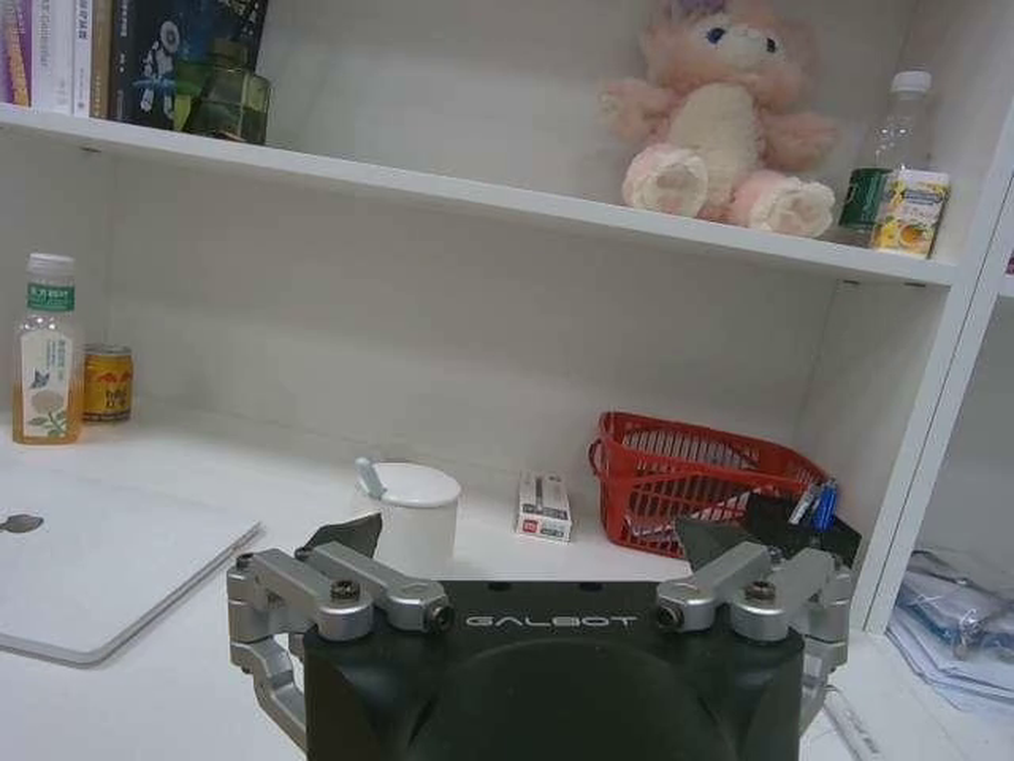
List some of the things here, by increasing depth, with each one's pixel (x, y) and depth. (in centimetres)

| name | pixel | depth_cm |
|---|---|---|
| silver laptop | [94, 563] | 46.0 |
| white mug | [417, 504] | 46.9 |
| yellow drink carton | [910, 213] | 55.7 |
| clear plastic bottle | [902, 140] | 59.5 |
| pink plush toy | [718, 129] | 62.8 |
| book | [99, 80] | 63.1 |
| book | [81, 83] | 63.4 |
| book | [149, 35] | 63.7 |
| red plastic basket | [651, 473] | 64.8 |
| book | [41, 102] | 64.9 |
| clear plastic bottle | [48, 390] | 66.0 |
| small white box | [544, 511] | 68.2 |
| green glass bottle | [219, 97] | 68.4 |
| gold drink can | [108, 386] | 74.6 |

